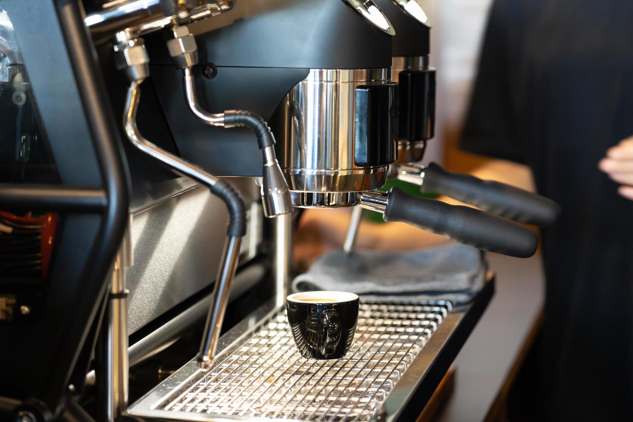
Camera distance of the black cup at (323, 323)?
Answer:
The black cup at (323, 323) is at a depth of 95 centimeters.
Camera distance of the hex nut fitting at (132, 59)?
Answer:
The hex nut fitting at (132, 59) is at a depth of 82 centimeters.
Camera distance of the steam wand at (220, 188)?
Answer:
The steam wand at (220, 188) is at a depth of 79 centimeters.
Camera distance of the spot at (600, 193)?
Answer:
The spot at (600, 193) is at a depth of 163 centimeters.
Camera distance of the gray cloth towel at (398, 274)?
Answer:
The gray cloth towel at (398, 274) is at a depth of 130 centimeters.
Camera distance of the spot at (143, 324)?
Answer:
The spot at (143, 324) is at a depth of 101 centimeters.
